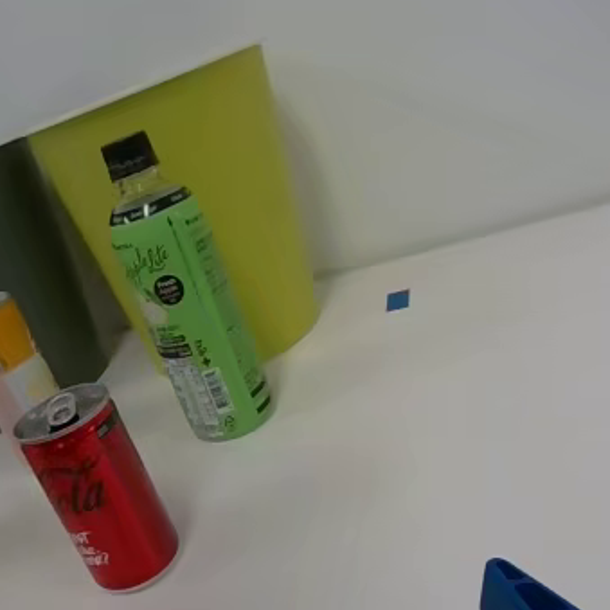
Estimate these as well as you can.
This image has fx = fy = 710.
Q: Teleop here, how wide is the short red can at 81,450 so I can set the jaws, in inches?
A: About 1.9 inches.
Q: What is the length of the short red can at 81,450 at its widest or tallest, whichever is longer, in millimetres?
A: Maybe 112 millimetres.
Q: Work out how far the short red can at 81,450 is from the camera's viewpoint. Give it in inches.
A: The short red can at 81,450 sits about 13.4 inches away.
